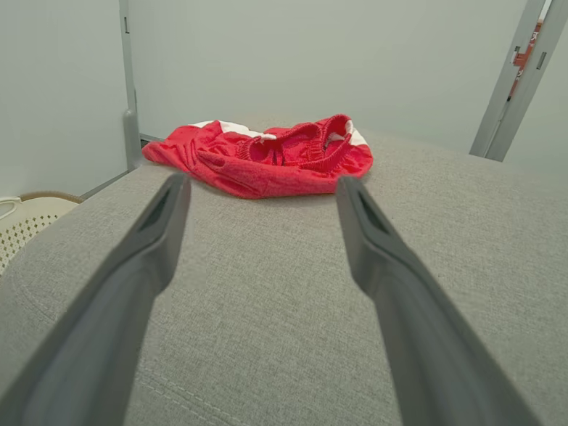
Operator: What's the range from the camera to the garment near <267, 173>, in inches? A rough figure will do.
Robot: The camera is 14 in from the garment near <267, 173>.
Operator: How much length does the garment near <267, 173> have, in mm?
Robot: It comes to about 256 mm.
